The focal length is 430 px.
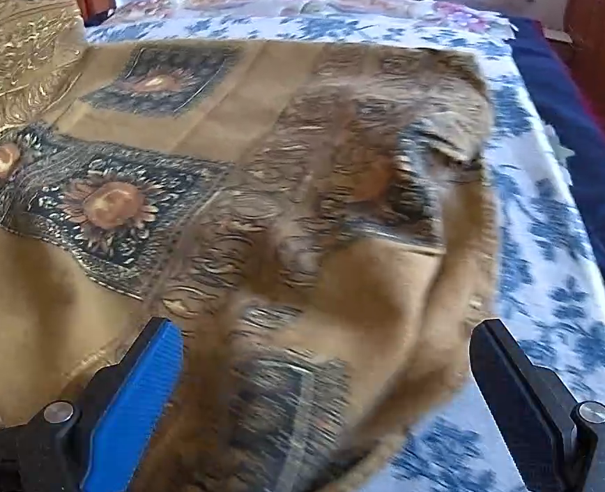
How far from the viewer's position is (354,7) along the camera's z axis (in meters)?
1.136

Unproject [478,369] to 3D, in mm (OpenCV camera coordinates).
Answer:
(43, 32, 99)

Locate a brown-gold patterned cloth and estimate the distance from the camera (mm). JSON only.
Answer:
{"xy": [162, 181], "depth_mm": 214}

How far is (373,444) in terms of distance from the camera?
4.74 inches

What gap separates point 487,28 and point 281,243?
1.161 m

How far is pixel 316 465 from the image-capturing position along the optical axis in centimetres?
10.7

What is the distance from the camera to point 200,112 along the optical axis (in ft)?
0.859

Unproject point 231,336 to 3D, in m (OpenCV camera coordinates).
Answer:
(-0.023, 0.029, 0.135)

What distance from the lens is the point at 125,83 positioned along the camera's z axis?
300 millimetres

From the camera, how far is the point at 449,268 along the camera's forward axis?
0.519 ft

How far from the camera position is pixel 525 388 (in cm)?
7.8

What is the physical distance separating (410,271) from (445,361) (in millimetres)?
36

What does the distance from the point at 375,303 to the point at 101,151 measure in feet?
0.617

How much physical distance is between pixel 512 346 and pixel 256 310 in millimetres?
85

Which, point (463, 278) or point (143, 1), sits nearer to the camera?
point (463, 278)

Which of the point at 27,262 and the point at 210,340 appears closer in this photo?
the point at 210,340

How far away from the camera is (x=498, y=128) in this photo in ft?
0.816

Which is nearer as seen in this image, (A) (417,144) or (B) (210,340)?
(B) (210,340)
